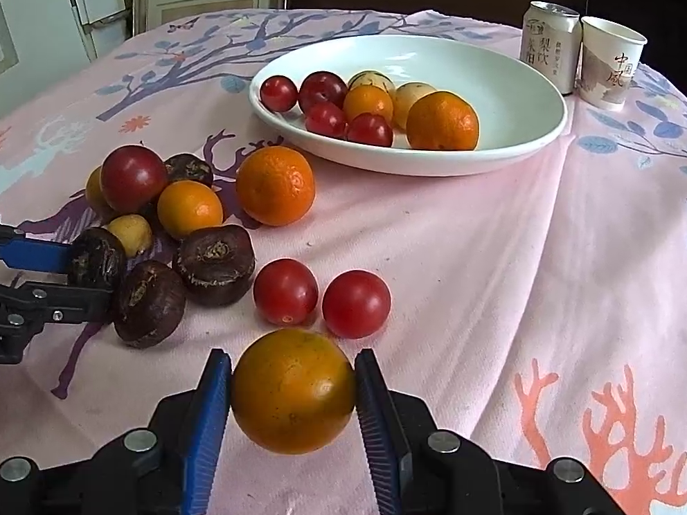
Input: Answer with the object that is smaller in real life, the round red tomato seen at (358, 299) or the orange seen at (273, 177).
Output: the round red tomato
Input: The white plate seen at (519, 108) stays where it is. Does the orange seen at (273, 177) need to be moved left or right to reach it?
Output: right
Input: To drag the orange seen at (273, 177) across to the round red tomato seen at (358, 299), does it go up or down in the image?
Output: down
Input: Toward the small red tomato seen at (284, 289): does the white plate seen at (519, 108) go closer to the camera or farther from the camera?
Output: closer
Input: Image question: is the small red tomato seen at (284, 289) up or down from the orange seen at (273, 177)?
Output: down
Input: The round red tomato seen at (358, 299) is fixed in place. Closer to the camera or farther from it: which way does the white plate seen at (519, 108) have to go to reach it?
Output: closer
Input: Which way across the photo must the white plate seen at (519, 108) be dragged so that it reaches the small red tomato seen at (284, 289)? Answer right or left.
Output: left
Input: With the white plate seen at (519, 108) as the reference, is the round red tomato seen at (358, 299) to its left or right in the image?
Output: left
